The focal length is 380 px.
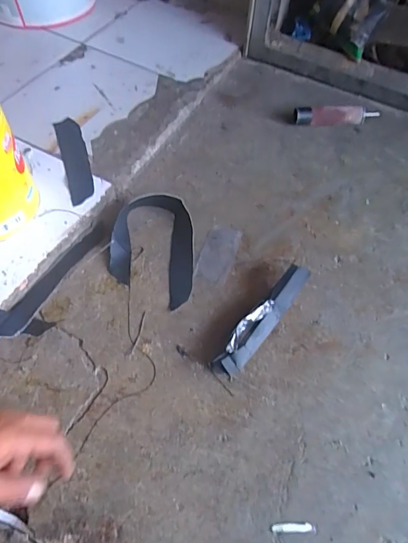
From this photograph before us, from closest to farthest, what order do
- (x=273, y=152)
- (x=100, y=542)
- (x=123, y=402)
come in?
(x=100, y=542) < (x=123, y=402) < (x=273, y=152)

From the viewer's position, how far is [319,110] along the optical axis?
73.1cm

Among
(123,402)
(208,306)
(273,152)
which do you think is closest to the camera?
(123,402)

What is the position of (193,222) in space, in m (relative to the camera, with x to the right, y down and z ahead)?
(-0.017, -0.077, 0.603)

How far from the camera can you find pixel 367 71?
798 millimetres

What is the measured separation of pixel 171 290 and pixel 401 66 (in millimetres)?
687

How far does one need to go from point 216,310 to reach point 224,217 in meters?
0.165

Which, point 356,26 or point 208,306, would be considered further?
point 356,26

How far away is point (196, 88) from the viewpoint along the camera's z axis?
0.770m

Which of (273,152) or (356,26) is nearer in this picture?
(273,152)

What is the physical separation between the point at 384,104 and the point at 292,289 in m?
0.496

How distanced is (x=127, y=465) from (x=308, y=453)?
0.671ft

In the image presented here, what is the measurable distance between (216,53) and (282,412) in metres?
0.755

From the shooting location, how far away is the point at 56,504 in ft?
1.321

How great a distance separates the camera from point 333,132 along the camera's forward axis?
28.48 inches

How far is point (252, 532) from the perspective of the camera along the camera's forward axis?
0.397m

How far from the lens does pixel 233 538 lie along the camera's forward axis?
0.394m

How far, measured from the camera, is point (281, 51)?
32.50 inches

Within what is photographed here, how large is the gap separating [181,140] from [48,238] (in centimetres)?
31.2

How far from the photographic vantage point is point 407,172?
68.0 centimetres

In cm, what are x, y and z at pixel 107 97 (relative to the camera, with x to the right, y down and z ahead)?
(-18.2, -33.0, 73.0)

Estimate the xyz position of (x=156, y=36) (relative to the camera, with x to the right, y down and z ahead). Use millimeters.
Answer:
(-105, -518, 847)

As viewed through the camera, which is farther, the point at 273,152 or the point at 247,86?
the point at 247,86
